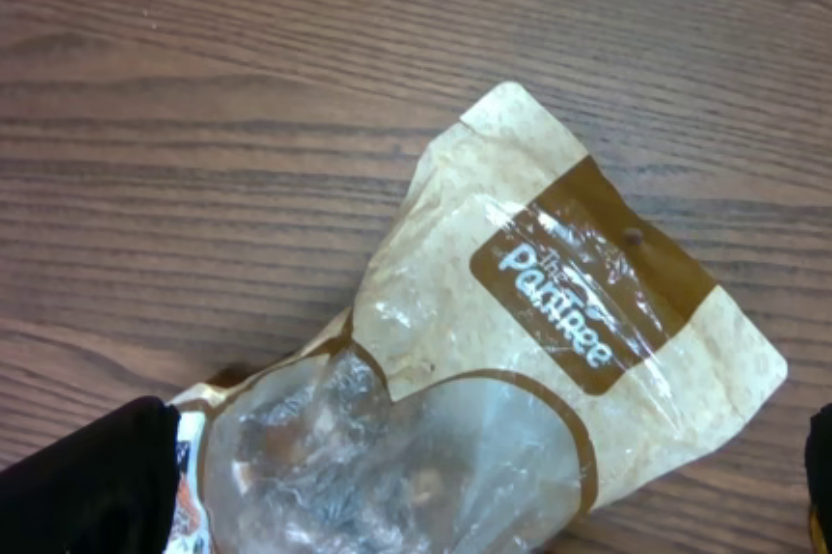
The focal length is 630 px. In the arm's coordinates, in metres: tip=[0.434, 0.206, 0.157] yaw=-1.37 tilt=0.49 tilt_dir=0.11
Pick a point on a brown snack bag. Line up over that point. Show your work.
Brown snack bag: at (545, 363)
Going straight down, the gripper lands at: (492, 322)
Error right in the image ~ 0.020 m
Error up in the image ~ -0.014 m
Image right, in the arm's axes = (cos(yaw), sin(yaw)) = (cos(-1.37), sin(-1.37)) = (0.199, -0.980)
Image up, in the arm's axes = (-sin(yaw), cos(yaw)) = (0.980, 0.199)
Move = error right * image right + error up * image up = 0.020 * (0.199, -0.980) + (-0.014) * (0.980, 0.199) = (-0.010, -0.022) m
Goal = tip + move = (0.434, 0.206) + (-0.010, -0.022) = (0.424, 0.184) m
Distance to move = sqrt((-0.010)**2 + (-0.022)**2) = 0.024 m
Already lined up (within 0.02 m)? 0.024 >= 0.02, so no
